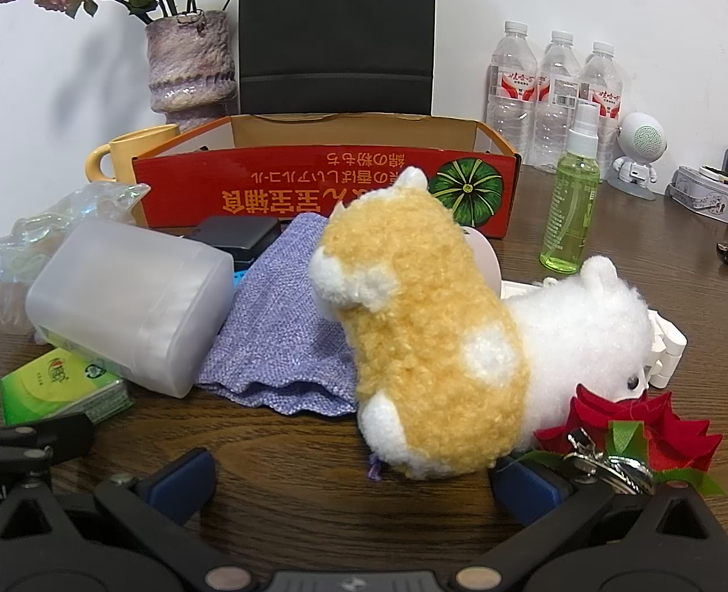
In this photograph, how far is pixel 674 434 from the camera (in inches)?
3.80

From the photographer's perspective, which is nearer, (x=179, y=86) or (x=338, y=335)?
(x=338, y=335)

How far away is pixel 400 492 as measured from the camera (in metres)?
0.143

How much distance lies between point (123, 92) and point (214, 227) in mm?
606

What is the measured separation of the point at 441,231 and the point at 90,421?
0.159 meters

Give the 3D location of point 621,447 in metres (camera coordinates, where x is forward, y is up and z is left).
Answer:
(0.093, -0.038, -0.069)

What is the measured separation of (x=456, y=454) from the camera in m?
0.117

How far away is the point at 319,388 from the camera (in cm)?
17.5

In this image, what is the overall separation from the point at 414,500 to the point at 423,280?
7.9 centimetres

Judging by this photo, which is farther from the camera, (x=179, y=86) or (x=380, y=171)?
(x=179, y=86)

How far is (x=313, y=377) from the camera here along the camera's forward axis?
0.168 metres

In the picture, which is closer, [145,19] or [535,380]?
[535,380]

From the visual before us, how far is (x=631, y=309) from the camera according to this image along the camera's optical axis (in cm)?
13.2

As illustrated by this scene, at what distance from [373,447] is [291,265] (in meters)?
0.136

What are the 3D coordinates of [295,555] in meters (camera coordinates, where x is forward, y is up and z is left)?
(0.120, -0.084, 0.022)

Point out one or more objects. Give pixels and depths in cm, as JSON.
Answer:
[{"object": "white plush", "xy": [585, 324], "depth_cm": 12.9}, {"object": "yellow plush", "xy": [424, 341], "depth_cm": 12.4}, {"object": "purple pouch", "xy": [281, 341], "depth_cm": 19.2}]

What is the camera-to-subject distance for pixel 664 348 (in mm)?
172

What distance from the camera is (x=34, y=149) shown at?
0.703m
